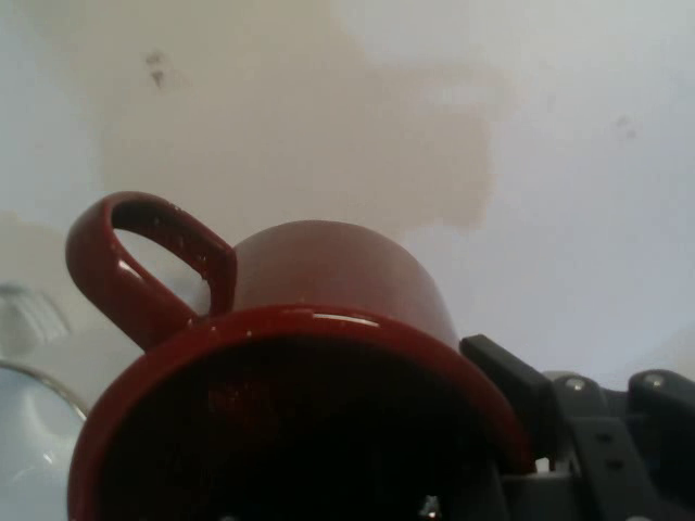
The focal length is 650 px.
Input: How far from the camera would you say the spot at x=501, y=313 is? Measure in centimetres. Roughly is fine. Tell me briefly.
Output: From where the picture was taken, the spot at x=501, y=313 is about 28 centimetres away.
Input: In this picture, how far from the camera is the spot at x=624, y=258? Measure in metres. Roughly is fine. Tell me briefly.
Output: In this image, the depth of the spot at x=624, y=258 is roughly 0.28 metres.
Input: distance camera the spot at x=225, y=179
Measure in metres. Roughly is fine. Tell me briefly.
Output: The range from the camera to the spot at x=225, y=179 is 0.29 metres.
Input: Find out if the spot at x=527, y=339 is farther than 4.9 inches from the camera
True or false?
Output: True.
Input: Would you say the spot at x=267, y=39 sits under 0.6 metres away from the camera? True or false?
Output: True.
